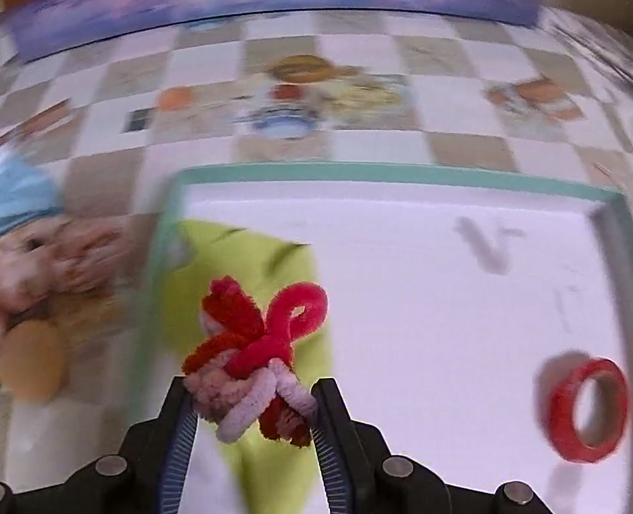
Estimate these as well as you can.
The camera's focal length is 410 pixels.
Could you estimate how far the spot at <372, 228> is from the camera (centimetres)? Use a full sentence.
The distance from the camera to the spot at <372, 228> is 23.9 cm.

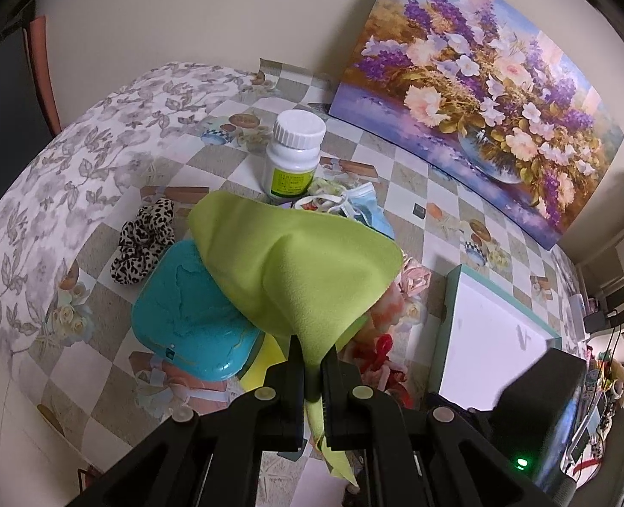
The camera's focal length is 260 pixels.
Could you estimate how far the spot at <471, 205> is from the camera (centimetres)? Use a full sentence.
The distance from the camera to the spot at <471, 205> is 41.5 cm.

